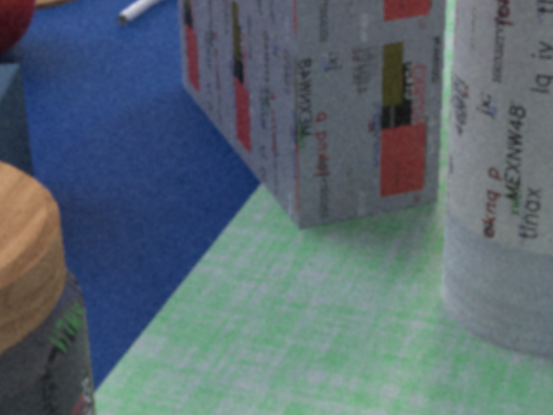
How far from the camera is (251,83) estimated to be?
0.547 m

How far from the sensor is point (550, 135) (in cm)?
40.5

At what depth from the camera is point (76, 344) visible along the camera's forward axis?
0.734 feet

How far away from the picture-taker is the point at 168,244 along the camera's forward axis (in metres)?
0.515

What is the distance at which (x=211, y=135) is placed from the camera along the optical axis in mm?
606
